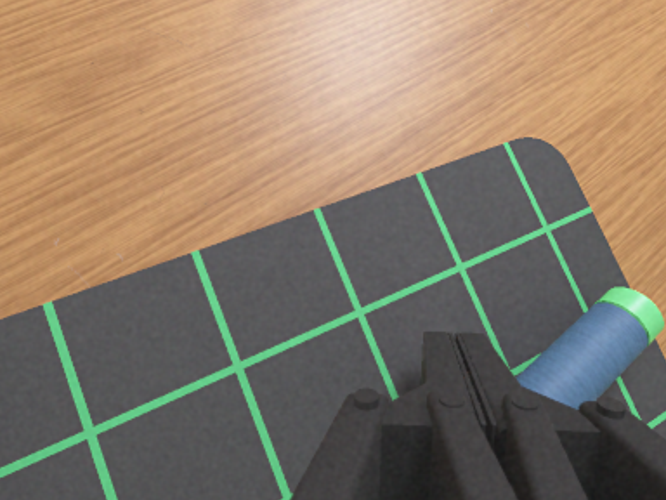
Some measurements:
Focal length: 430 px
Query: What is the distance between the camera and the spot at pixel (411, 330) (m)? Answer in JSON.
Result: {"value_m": 0.12}
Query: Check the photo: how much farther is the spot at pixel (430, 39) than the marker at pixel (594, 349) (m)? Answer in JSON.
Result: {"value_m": 0.03}
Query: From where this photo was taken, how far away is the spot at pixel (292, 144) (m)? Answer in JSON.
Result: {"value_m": 0.13}
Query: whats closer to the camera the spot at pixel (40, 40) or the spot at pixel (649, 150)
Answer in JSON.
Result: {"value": "spot at pixel (40, 40)"}
